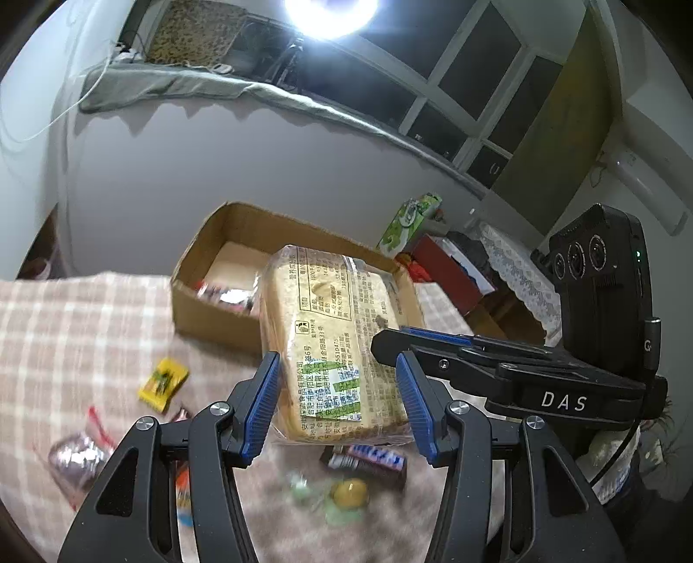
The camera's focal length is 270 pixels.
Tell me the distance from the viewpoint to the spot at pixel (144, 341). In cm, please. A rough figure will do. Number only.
19
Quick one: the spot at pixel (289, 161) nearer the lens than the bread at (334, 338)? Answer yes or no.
No.
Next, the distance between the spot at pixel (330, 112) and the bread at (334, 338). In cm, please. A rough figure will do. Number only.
64
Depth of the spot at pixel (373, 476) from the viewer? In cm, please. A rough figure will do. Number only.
20
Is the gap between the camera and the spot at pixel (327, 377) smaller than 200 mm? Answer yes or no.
Yes.
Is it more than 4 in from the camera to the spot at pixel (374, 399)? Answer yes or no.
Yes.
